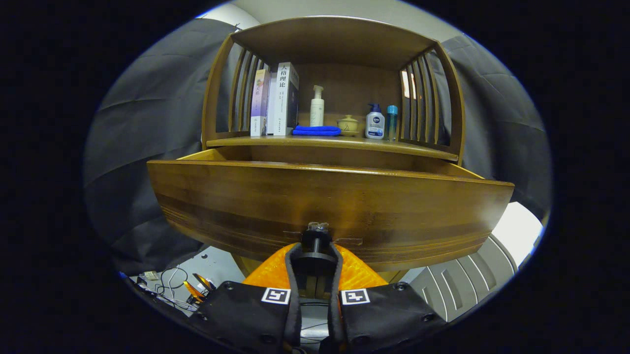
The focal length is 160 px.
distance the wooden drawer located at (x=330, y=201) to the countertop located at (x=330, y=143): 155 mm
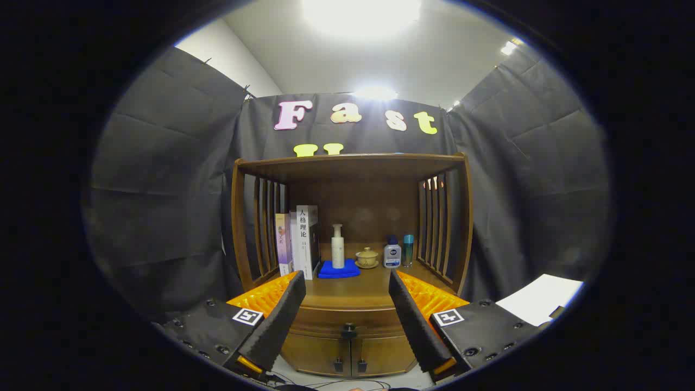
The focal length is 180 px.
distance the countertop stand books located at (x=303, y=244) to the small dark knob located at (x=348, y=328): 297 mm
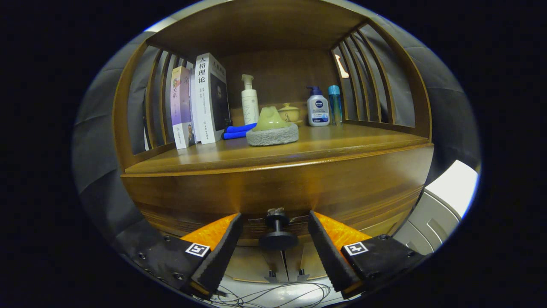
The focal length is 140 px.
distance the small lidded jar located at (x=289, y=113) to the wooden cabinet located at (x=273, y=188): 283 mm
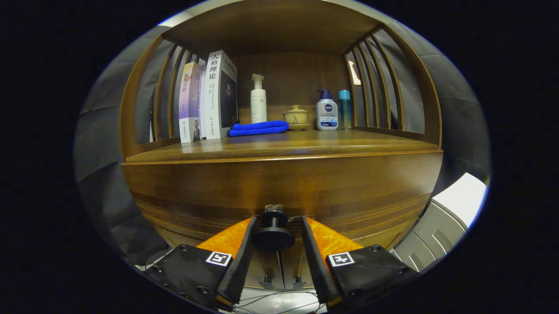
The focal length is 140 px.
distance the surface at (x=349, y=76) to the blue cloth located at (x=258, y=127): 391 mm
